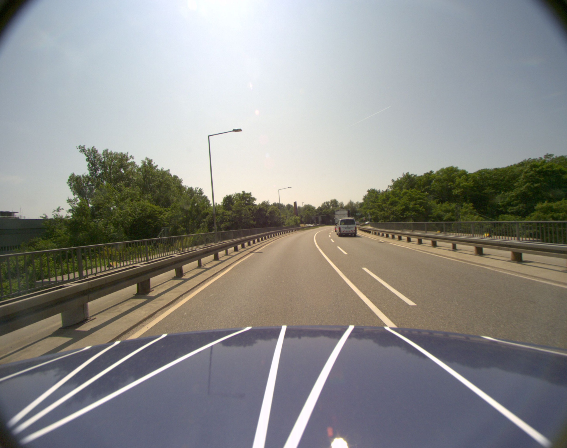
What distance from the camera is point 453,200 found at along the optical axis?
211 ft

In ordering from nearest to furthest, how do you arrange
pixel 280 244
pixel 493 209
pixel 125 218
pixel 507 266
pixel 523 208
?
pixel 507 266 → pixel 280 244 → pixel 125 218 → pixel 523 208 → pixel 493 209

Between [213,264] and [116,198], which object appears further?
[116,198]

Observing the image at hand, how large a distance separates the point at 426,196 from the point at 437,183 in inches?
1116

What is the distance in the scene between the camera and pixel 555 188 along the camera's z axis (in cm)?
4635

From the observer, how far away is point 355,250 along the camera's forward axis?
36.9 ft

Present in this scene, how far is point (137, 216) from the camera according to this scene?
4200 cm

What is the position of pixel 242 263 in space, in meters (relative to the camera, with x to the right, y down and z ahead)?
(-1.81, 1.59, 8.61)

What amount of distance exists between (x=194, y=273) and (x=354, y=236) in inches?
716

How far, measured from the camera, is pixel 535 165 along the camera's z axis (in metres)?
48.9

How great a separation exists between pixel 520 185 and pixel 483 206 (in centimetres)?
1064

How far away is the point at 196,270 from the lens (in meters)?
7.10

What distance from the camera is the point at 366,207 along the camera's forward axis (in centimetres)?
6334

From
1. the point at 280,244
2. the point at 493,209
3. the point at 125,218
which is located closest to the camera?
the point at 280,244

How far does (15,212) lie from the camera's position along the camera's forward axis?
68569 mm

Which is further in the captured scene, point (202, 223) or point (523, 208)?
point (523, 208)

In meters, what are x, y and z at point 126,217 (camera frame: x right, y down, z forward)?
(-27.78, -1.61, 35.07)

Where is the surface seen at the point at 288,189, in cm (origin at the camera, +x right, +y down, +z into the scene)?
(71, -747, 4045)

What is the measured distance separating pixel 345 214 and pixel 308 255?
25.8 m

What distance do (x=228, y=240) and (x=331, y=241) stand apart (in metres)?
8.73

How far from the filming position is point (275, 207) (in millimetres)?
40956

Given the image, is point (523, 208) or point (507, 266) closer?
point (507, 266)

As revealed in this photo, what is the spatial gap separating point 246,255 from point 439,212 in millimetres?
54123
